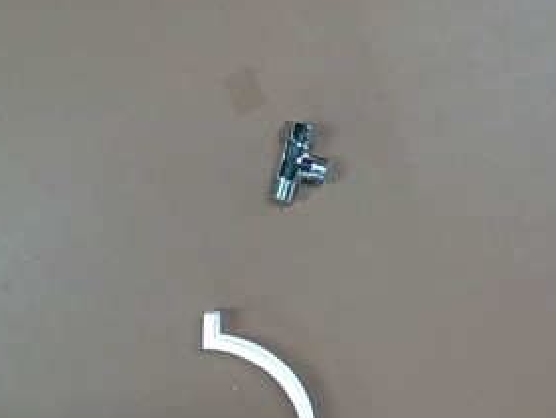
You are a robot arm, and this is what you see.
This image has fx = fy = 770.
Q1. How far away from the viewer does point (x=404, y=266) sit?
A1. Roughly 0.563 m.

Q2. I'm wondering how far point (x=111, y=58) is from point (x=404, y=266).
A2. About 0.264 m, straight-line.

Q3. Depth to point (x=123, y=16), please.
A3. 0.584 m.

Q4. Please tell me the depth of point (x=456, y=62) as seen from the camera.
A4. 0.556 m from the camera.

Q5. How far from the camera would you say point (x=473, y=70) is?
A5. 0.555 m from the camera.

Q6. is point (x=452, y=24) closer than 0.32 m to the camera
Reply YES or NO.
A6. NO

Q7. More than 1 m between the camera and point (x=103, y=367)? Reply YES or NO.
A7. NO

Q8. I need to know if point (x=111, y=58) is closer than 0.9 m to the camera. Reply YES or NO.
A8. YES

